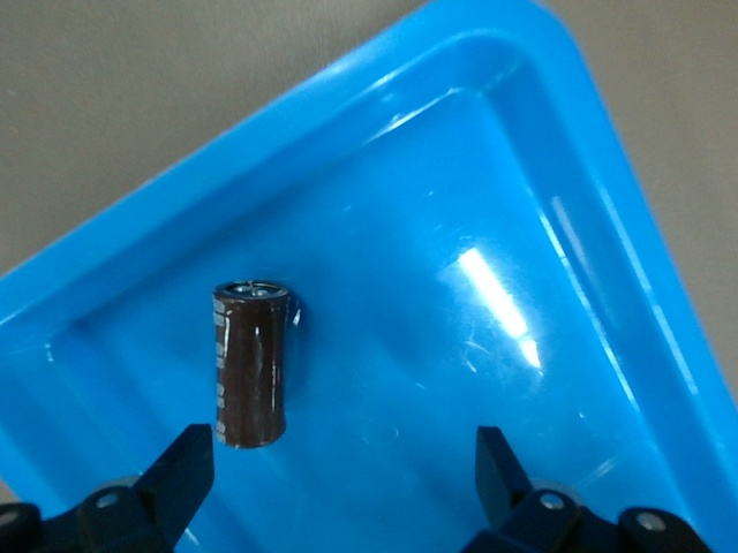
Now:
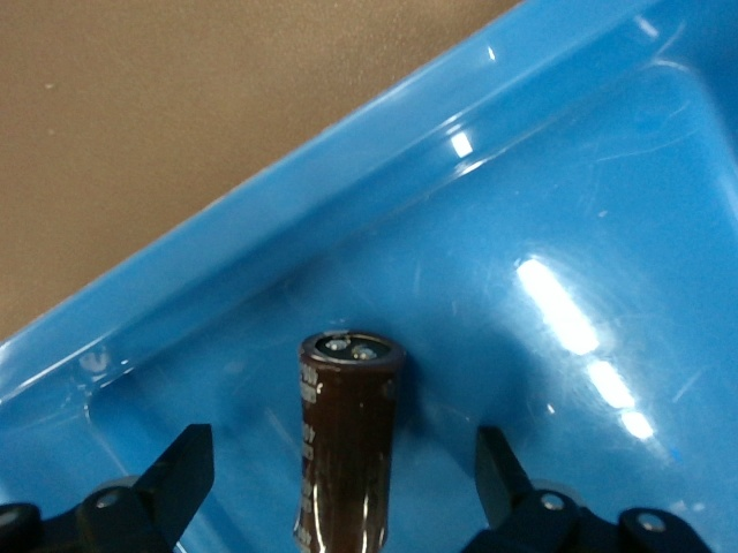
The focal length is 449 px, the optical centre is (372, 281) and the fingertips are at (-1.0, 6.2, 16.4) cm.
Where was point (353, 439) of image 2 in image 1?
[251, 352]
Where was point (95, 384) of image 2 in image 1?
[54, 326]
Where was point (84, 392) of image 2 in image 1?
[45, 332]
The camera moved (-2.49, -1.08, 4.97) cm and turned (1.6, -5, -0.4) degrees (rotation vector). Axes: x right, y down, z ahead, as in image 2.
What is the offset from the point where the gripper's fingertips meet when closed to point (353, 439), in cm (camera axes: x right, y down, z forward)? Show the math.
Match in image 1: (251, 352)
Lens distortion: small
With the camera's turn undone = (251, 352) rotated by (-1.6, 5, 0.4) degrees = (291, 363)
Disparity in y = 363 - 439 = -76 px
Pixels from centre = 363 - 281 = 82 px
Depth = (focal length * move down - pixels from centre * move ahead) / disparity = (449 * (-1.08) - 82 * 4.97) / (-76) = (-484.92 - 407.54) / (-76) = -892.46 / (-76) = 11.7 cm
Right of the camera = (x - centre x) * depth / focal length = (353 - 372) * 11.7 / 449 = -0.5 cm
Down from the camera = (y - centre y) * depth / focal length = (439 - 281) * 11.7 / 449 = 4.1 cm
From the fingertips = (right, down, depth) - fingertips = (-0.5, 4.1, 11.7) - (-1.0, 6.2, 16.4) = (0.5, -2.1, -4.7) cm
Between the fingers? no
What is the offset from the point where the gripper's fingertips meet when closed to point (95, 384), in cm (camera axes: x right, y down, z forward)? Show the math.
Match in image 1: (54, 326)
Lens distortion: small
With the camera's turn undone = (54, 326) rotated by (-1.6, 5, 0.4) degrees = (108, 334)
Disparity in y = 334 - 384 = -50 px
Pixels from centre = 334 - 281 = 53 px
Depth = (focal length * move down - pixels from centre * move ahead) / disparity = (449 * (-1.08) - 53 * 4.97) / (-50) = (-484.92 - 263.41) / (-50) = -748.33 / (-50) = 15.0 cm
Right of the camera ≈ -9.4 cm
Down from the camera ≈ 3.5 cm
From the fingertips = (right, down, depth) - fingertips = (-9.4, 3.5, 15.0) - (-1.0, 6.2, 16.4) = (-8.4, -2.7, -1.4) cm
Between the fingers? no
